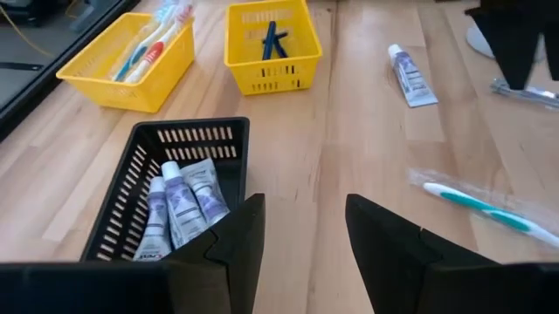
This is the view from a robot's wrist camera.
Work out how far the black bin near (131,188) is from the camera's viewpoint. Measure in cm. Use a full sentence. From the look of it, the black bin near (131,188) is 25.0 centimeters from the camera.
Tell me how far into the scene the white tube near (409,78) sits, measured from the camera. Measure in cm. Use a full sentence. In camera coordinates, the white tube near (409,78) has a depth of 35.6 centimeters.
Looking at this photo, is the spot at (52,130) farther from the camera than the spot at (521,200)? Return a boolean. true
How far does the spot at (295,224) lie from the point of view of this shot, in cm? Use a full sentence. In camera coordinates, the spot at (295,224) has a depth of 25.9 centimeters.
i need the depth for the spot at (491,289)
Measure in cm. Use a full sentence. The spot at (491,289) sits 4.2 centimeters from the camera.
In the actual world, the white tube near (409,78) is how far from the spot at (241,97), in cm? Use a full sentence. From the white tube near (409,78) to the spot at (241,97) it is 21.5 centimeters.
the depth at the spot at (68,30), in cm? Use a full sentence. The camera is separated from the spot at (68,30) by 222.0 centimeters.
